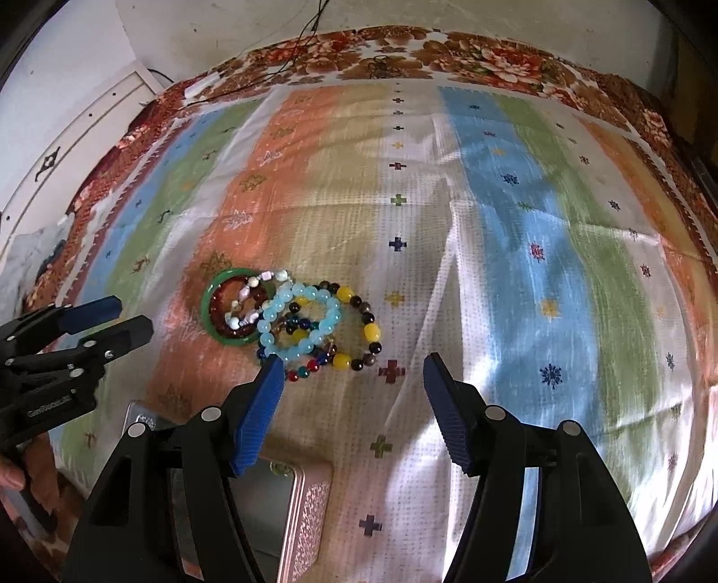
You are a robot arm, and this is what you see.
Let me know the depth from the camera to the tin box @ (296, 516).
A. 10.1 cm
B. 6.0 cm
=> A
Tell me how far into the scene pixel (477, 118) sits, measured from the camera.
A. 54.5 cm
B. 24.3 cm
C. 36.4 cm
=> C
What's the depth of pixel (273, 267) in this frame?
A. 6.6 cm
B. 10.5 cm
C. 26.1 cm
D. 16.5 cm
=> C
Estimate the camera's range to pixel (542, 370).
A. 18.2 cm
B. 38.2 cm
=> A
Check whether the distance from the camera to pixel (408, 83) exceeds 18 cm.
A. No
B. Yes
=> B
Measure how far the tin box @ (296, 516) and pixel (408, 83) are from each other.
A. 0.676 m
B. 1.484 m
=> A
